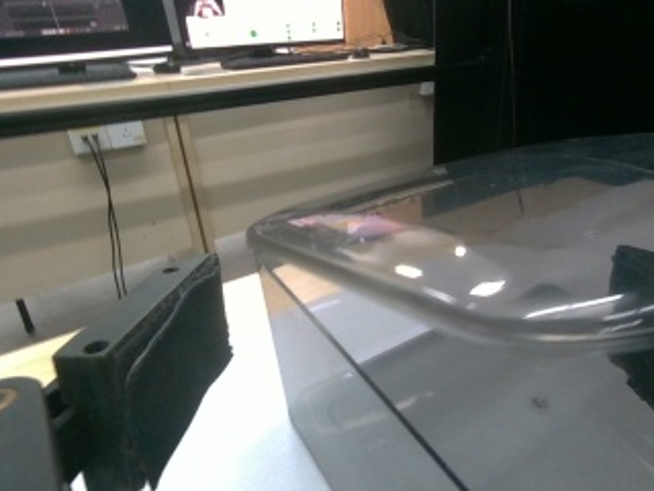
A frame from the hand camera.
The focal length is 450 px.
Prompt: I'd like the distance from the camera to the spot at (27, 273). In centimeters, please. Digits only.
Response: 123.7

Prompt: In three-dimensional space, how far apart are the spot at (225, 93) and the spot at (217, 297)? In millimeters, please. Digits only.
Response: 949

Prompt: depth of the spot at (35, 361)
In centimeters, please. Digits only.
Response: 33.4

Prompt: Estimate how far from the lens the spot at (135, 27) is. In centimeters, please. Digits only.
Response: 145.3

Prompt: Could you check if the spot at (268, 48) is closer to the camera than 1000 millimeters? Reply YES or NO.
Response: NO

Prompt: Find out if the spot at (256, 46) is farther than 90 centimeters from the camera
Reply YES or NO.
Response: YES

